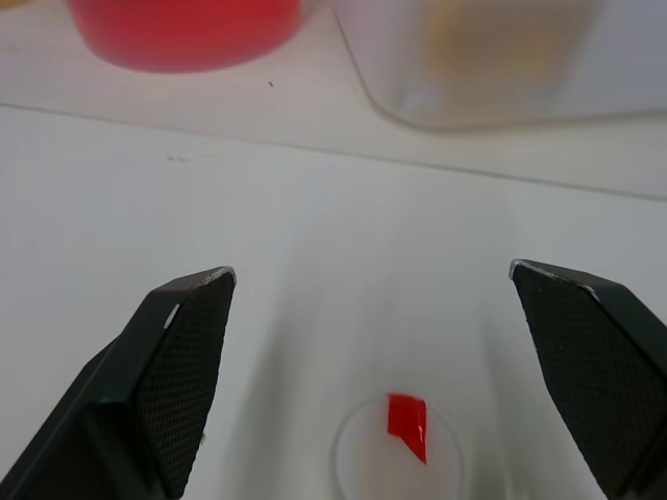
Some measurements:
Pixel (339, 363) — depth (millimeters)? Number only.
132
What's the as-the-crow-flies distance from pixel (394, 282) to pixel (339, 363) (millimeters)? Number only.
37
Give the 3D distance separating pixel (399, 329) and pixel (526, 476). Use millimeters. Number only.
54
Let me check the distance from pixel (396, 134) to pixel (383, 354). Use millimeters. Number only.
121
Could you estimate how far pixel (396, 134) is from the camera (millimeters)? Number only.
210
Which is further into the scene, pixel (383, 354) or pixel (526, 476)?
pixel (383, 354)
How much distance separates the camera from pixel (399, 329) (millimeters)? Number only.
139
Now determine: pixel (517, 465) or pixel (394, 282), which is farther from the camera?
pixel (394, 282)
